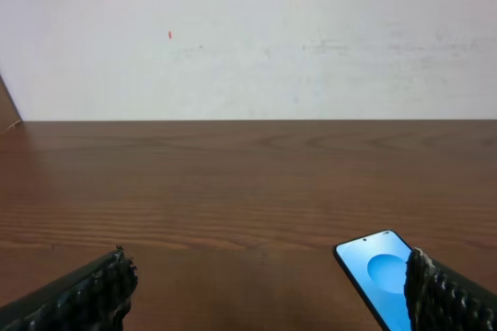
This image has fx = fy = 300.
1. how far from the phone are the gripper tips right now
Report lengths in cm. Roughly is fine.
23
